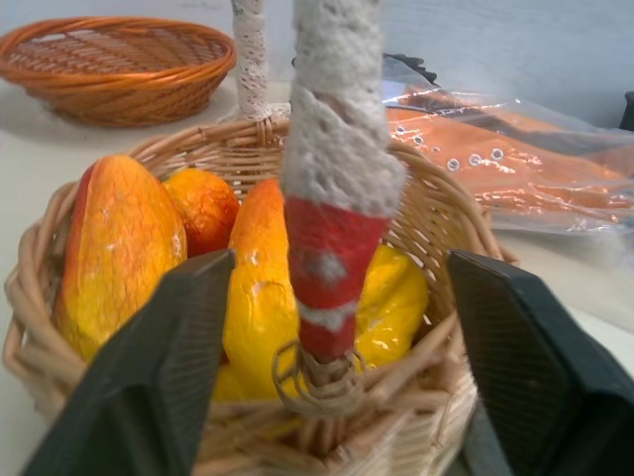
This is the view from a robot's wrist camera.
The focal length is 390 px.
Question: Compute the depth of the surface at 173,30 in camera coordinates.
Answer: 0.501 m

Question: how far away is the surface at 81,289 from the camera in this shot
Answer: 0.140 m

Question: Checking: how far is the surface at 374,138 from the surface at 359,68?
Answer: 0.011 m

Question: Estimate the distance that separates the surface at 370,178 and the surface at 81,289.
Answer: 0.121 m

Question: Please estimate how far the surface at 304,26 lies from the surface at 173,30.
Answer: 0.523 m

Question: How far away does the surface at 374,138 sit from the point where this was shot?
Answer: 0.066 m

